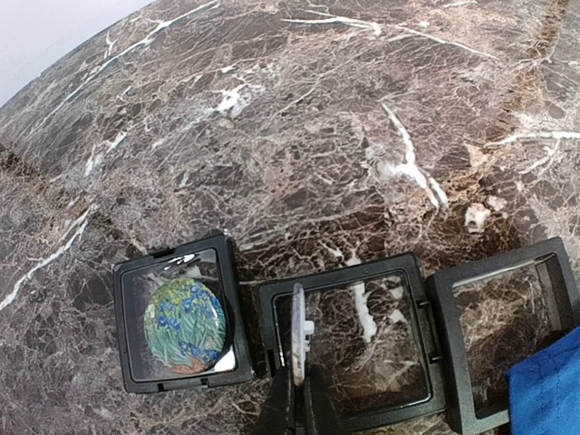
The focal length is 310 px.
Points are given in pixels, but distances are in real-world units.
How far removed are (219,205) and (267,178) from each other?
0.029 metres

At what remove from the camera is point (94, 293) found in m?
0.158

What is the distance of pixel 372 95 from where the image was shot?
0.173m

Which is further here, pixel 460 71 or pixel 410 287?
pixel 460 71

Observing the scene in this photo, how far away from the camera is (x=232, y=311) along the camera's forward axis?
13.0cm

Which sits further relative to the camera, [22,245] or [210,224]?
[22,245]

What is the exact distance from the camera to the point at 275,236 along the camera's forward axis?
150mm

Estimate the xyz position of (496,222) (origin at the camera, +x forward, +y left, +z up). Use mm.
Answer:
(131, -105, -3)

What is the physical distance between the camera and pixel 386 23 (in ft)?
0.654

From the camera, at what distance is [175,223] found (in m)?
0.164

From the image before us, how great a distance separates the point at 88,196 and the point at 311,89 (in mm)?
167

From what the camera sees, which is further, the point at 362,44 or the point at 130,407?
the point at 362,44

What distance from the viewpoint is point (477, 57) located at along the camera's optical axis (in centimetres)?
17.2

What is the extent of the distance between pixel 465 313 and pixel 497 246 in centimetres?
3.7

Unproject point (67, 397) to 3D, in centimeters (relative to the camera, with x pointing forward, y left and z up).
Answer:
(13.4, 13.3, -11.1)

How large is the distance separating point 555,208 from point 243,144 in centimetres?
18.3

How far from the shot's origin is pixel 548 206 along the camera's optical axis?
4.97 inches
